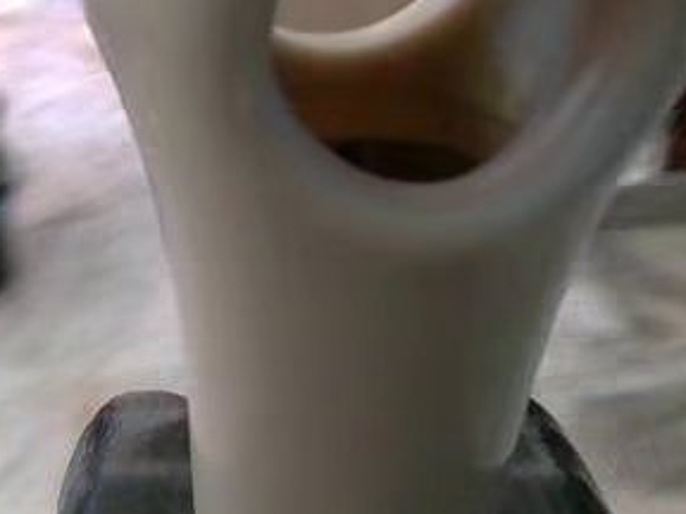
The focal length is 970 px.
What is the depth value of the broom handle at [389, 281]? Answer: The broom handle at [389, 281] sits about 6.3 centimeters away.
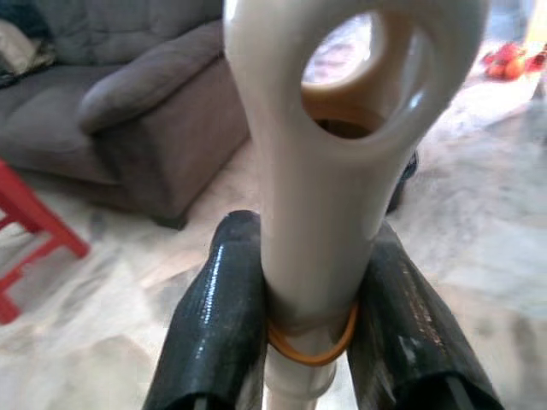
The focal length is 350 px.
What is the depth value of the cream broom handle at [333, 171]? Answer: The cream broom handle at [333, 171] sits about 7.3 centimeters away.
